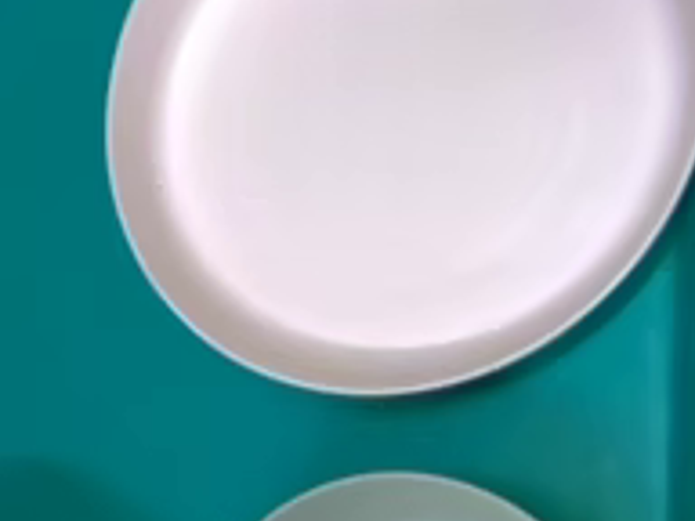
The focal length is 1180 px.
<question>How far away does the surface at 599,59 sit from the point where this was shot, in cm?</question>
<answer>35 cm</answer>
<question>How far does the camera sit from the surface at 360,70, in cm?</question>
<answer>38 cm</answer>
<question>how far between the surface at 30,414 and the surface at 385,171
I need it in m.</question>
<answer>0.15 m</answer>
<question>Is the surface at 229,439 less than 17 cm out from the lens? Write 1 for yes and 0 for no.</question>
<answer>0</answer>
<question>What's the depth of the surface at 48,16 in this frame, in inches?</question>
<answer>17 in</answer>
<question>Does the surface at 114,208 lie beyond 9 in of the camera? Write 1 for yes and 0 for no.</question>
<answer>1</answer>
